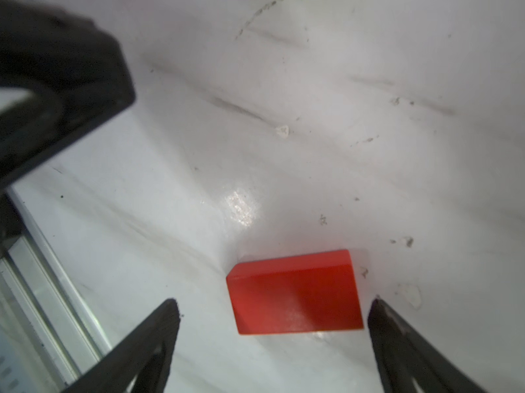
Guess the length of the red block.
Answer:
My estimate is 59 mm.
